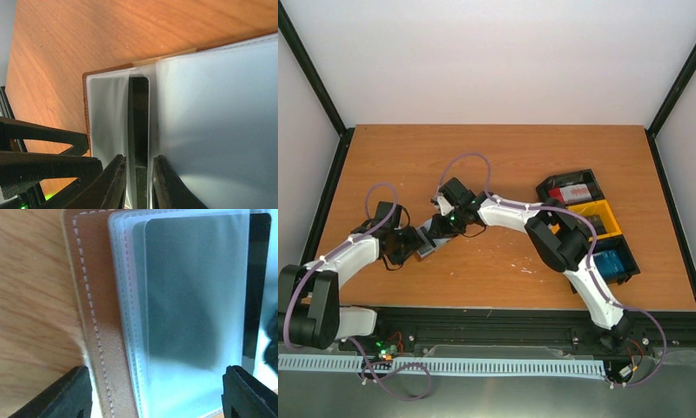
Prompt: Distance the end effector must still advance to draw even with the card holder at 92,294, in mm? Tell me briefly.
Response: The card holder at 92,294: 7 millimeters.

Prompt: how much to move the arm left or right and up or down so it lines up with the card holder at 92,294
I need it in mm. Tell me briefly.
Response: It needs 22 millimeters left and 33 millimeters up.

